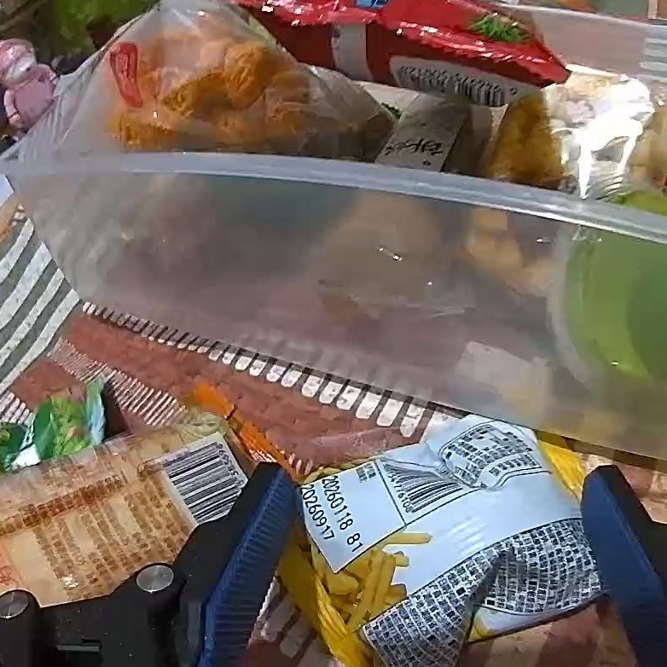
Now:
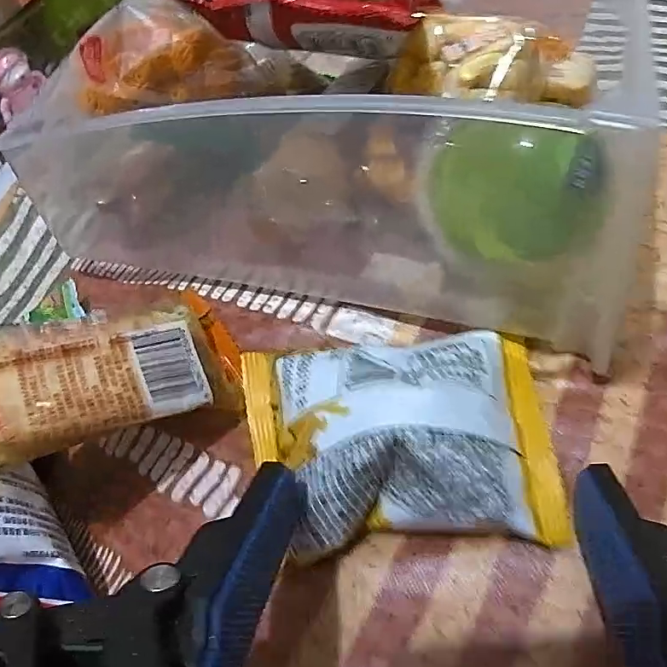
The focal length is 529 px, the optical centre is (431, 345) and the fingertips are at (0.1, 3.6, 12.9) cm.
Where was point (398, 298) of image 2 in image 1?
[502, 404]
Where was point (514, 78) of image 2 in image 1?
[644, 152]
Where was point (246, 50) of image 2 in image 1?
[314, 76]
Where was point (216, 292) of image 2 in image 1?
[272, 373]
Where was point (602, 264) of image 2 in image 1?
out of view
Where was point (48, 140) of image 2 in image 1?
[69, 172]
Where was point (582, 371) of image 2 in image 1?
out of view
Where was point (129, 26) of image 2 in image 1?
[172, 33]
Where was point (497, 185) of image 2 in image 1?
[650, 301]
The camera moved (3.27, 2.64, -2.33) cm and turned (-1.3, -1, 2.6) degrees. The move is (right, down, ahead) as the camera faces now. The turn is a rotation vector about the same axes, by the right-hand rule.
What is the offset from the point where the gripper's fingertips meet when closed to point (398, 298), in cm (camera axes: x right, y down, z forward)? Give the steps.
In image 1: (502, 404)
Lens distortion: small
Without the rotation = (502, 404) rotated by (1.3, 1, -2.6) degrees = (514, 389)
Disparity in x = 514 − 398 = 116 px
Pixels from centre = 514 − 431 = 83 px
Depth = (focal length × move right − pixels from centre × move ahead) / disparity = (529 × 3.27 − 83 × (-2.33)) / 116 = (1729.83 − (-193.39)) / 116 = 1923.22 / 116 = 16.6 cm
Right of the camera = (x − centre x) × depth / focal length = (398 − 431) × 16.6 / 529 = -1.0 cm
Down from the camera = (y − centre y) × depth / focal length = (298 − 345) × 16.6 / 529 = -1.5 cm
From the fingertips = (right, down, depth) − fingertips = (-1.0, -1.5, 16.6) − (0.1, 3.6, 12.9) = (-1.1, -5.1, 3.7) cm
Would the fingertips close on that exact spot? no
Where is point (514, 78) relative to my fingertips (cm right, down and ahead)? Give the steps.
In image 1: (644, 152)
Lens distortion: too large to triangulate
Depth by eye ≈ 15.4 cm
Right of the camera ≈ 2.7 cm
Down from the camera ≈ -8.6 cm
From the fingertips = (right, down, depth) − fingertips = (2.7, -8.6, 15.4) − (0.1, 3.6, 12.9) = (2.6, -12.2, 2.5) cm
Would the fingertips close on that exact spot? no
